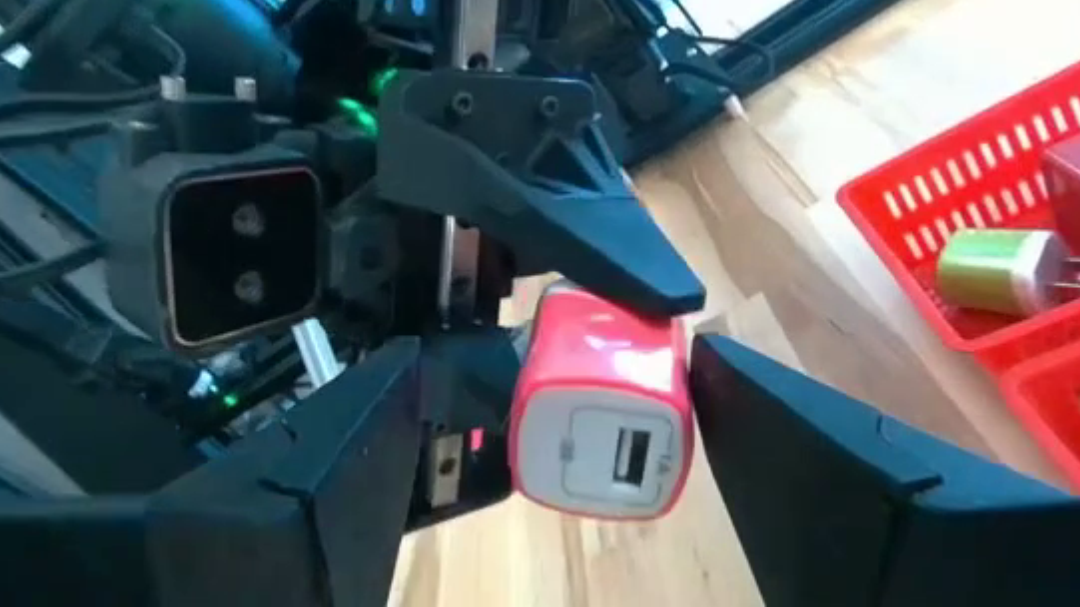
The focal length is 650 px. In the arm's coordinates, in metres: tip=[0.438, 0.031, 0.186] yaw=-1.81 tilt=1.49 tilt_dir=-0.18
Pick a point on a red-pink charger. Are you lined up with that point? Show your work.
Red-pink charger: pixel (603, 418)
Going straight down, the gripper lands: below the image
Gap right in the image: about 0.000 m
Gap up in the image: about -0.008 m, after correcting for the viewing angle (in raw pixels, the point is above the landing spot)
Image right, in the arm's axes = (cos(yaw), sin(yaw)) = (cos(-1.81), sin(-1.81)) = (-0.237, -0.972)
Image up, in the arm's axes = (-sin(yaw), cos(yaw)) = (0.972, -0.237)
Move = gap right * image right + gap up * image up = 0.000 * (-0.237, -0.972) + (-0.008) * (0.972, -0.237) = (-0.008, 0.002) m
New position = tip + move = (0.438, 0.031) + (-0.008, 0.002) = (0.430, 0.033) m
Distance to move = sqrt((-0.008)^2 + 0.002^2) = 0.008 m
Lined up (within 0.02 m)? 0.008 < 0.02, so yes
